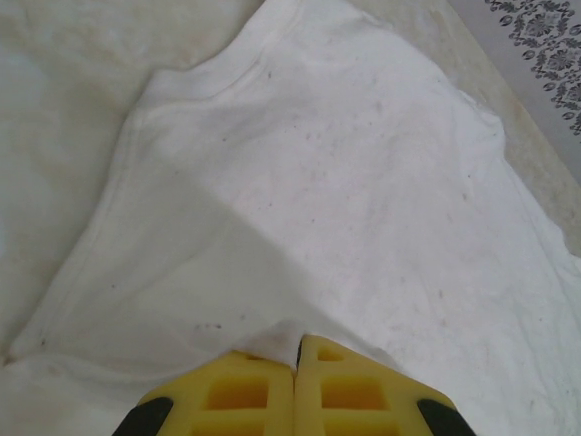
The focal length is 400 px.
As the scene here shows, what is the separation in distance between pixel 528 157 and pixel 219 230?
0.498m

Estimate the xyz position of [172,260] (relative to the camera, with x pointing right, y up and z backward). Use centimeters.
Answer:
(-6.4, -2.3, -21.4)

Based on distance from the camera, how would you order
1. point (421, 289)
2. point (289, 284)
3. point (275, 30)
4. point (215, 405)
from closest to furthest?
point (215, 405)
point (289, 284)
point (275, 30)
point (421, 289)

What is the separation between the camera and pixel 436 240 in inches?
14.21

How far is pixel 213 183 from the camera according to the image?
24.0cm

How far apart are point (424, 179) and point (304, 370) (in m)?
0.325

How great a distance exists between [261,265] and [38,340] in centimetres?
12.2

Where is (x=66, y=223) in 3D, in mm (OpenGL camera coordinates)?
(-107, -3, -188)

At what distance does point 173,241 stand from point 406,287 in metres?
0.194

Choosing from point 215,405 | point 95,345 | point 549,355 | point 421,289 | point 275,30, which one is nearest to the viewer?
point 215,405

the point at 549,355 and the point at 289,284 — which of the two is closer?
the point at 289,284

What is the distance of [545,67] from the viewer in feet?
1.724

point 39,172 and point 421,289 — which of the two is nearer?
point 39,172

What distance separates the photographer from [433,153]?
383mm

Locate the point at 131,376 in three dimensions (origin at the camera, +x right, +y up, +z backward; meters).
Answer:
(-0.077, -0.076, -0.189)

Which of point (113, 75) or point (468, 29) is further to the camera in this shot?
point (468, 29)

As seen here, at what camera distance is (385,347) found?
291 millimetres

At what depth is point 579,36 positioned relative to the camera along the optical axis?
483mm

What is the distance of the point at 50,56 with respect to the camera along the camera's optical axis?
0.200m

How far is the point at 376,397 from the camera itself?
0.070 m

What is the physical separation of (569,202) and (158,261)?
0.641 metres

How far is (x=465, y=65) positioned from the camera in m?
0.491

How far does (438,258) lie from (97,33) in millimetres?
313
